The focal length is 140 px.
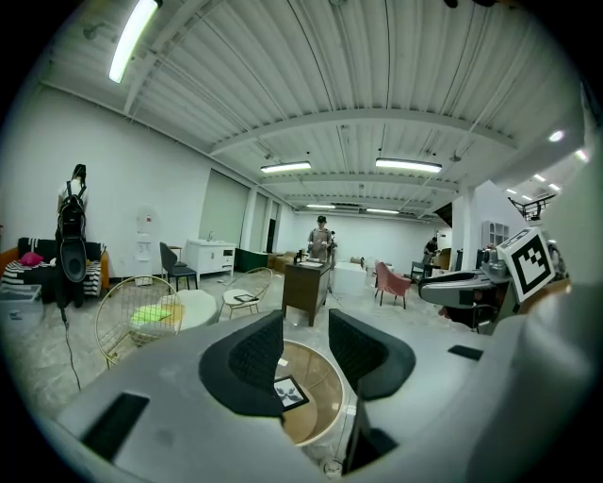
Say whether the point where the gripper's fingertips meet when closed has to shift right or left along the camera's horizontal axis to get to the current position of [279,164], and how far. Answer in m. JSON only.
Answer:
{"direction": "left", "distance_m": 0.514}

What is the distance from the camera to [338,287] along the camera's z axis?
306.5cm

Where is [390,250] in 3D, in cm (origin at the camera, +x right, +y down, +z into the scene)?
(327.4, 36.0, 490.1)

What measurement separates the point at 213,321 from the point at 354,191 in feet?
15.227

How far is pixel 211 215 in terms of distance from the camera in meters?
3.130

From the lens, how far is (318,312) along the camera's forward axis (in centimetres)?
203.1

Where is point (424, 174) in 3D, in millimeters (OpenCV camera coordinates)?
(2649, -1473, 2406)

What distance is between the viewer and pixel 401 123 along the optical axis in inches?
48.42

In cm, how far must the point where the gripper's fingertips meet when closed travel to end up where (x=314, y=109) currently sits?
233.2

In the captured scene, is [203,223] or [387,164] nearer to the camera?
[387,164]

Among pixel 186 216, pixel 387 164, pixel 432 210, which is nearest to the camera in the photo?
pixel 387 164

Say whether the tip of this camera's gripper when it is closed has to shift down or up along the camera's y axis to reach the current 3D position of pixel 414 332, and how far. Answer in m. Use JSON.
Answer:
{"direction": "down", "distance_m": 1.098}

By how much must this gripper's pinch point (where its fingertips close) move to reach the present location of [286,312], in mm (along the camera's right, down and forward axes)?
(-253, 982, 1807)

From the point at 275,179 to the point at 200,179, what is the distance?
205.3cm

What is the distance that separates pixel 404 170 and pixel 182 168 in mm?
4614

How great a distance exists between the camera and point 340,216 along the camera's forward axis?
5.438 metres

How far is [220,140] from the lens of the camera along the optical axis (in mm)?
2243

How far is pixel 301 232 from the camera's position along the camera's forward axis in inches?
205.05

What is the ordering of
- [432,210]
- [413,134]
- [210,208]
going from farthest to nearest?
[432,210], [210,208], [413,134]

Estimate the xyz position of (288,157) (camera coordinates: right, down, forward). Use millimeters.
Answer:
(-332, -1844, 2856)

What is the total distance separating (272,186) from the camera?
4.561 meters

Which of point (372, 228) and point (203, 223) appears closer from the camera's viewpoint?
point (203, 223)

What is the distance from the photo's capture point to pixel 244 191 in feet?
13.362

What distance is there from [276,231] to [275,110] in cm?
374.2

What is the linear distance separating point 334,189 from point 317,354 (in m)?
4.438

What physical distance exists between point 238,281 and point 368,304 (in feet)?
8.969

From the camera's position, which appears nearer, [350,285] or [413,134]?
[413,134]
